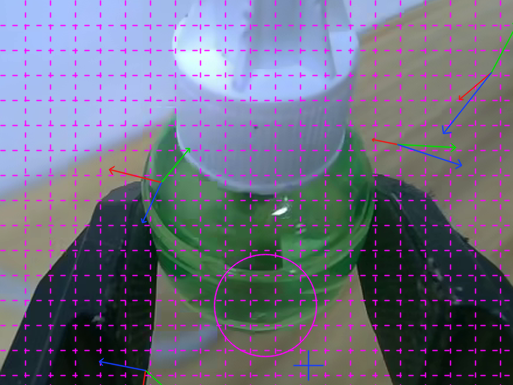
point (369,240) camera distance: 3.5 inches
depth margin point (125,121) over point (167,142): 9.1 inches
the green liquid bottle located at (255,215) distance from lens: 2.8 inches
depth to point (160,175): 3.0 inches
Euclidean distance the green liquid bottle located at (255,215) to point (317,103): 0.8 inches
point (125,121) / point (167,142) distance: 9.7 inches
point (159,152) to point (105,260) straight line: 0.8 inches
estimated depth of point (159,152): 3.0 inches
